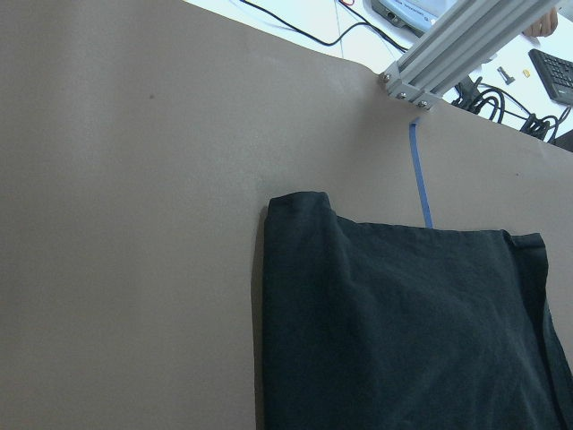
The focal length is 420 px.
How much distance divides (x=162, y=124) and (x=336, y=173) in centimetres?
15.9

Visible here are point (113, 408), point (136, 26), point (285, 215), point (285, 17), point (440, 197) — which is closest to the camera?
point (113, 408)

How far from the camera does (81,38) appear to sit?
0.311 meters

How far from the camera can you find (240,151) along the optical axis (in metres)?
0.342

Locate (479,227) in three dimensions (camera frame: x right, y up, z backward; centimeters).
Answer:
(21.3, -1.1, -46.0)

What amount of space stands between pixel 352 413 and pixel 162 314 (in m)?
0.143

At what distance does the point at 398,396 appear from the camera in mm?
301

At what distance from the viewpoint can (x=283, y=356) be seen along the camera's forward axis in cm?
28.1

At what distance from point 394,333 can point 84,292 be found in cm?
21.8

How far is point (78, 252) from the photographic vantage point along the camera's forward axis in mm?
254

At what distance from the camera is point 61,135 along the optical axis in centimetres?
27.6

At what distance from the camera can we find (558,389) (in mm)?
404

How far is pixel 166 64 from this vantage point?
33.9 centimetres

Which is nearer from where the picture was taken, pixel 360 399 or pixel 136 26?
pixel 360 399

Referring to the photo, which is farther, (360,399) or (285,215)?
(285,215)

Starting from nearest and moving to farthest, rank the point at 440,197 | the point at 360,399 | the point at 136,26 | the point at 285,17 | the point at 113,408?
1. the point at 113,408
2. the point at 360,399
3. the point at 136,26
4. the point at 440,197
5. the point at 285,17

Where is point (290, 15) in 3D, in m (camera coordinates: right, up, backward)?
(0.005, 0.298, -0.616)

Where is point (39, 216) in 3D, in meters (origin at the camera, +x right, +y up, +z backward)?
(-0.149, 0.001, -0.251)

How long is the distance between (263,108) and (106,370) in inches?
9.54

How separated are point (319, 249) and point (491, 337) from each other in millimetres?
193

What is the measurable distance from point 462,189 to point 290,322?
0.933 ft

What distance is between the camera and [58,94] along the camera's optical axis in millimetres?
286

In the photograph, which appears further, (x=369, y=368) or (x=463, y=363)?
(x=463, y=363)
